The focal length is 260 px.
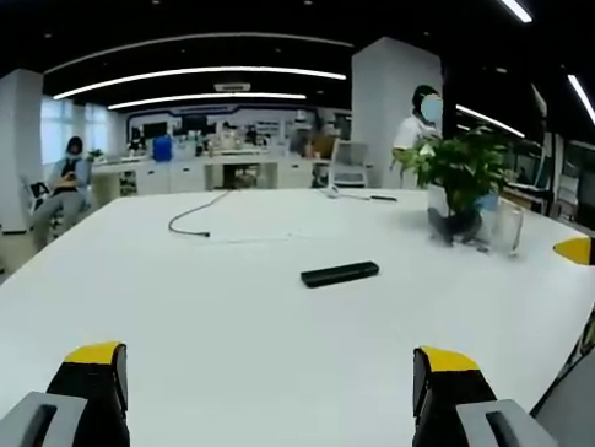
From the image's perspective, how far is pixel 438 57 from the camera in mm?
2398

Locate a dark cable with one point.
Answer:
[171, 224]

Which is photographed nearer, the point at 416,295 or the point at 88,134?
the point at 416,295

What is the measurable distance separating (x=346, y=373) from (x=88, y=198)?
2.452 m

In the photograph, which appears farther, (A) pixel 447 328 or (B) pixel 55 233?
(B) pixel 55 233

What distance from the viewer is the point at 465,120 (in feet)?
9.341

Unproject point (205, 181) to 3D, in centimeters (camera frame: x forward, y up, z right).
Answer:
(245.8, 42.3, -91.6)

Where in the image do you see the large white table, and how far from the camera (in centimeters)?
(237, 321), 33.2 centimeters

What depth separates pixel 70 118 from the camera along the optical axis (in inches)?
109.05

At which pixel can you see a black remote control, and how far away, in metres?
(340, 273), 0.452 metres

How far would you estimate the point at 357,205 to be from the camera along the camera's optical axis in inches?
37.31

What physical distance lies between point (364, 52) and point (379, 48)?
14.80 inches

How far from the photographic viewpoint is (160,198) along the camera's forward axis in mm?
987

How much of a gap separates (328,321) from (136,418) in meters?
0.270

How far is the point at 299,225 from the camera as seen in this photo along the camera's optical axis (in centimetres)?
72.3

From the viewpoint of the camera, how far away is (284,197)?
1.038m

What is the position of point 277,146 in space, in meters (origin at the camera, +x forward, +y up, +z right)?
(3.213, 0.978, -0.241)

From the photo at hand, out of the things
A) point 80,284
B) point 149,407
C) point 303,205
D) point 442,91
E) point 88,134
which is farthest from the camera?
point 88,134

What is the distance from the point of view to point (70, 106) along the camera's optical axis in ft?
8.935

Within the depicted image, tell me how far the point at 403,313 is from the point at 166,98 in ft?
15.760
